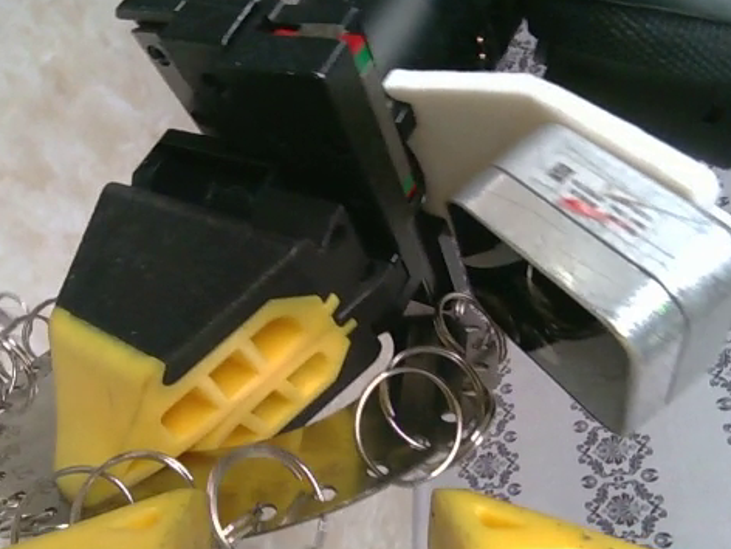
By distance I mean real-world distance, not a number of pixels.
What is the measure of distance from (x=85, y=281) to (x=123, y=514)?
0.060 meters

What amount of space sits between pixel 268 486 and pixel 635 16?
0.450 feet

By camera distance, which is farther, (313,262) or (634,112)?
(634,112)

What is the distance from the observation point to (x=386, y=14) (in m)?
0.141

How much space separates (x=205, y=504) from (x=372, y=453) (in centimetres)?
5.3

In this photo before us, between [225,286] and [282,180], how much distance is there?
0.029 m

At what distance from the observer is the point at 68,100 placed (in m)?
0.404

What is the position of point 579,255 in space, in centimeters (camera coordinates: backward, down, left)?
(-9.7, -0.3, -3.3)

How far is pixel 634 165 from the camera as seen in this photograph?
4.10 inches

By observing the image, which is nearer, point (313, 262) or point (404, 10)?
point (313, 262)

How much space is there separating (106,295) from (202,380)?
0.026m

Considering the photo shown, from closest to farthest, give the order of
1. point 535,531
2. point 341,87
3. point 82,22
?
point 535,531 < point 341,87 < point 82,22

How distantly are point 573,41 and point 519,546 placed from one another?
0.426 ft

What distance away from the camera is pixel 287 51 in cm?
10.6

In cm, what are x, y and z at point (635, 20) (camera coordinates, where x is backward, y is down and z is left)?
(-15.1, -6.0, -6.4)

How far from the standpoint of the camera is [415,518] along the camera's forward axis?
25.87 inches

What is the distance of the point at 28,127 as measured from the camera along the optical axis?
370 millimetres

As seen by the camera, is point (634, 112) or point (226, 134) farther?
point (634, 112)

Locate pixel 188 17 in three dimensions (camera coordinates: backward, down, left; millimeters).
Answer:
(-118, -50, 35)

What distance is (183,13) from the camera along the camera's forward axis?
0.391 feet

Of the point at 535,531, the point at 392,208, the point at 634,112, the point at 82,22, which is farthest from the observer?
the point at 82,22

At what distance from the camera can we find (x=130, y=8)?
128 mm

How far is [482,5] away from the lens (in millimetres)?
158
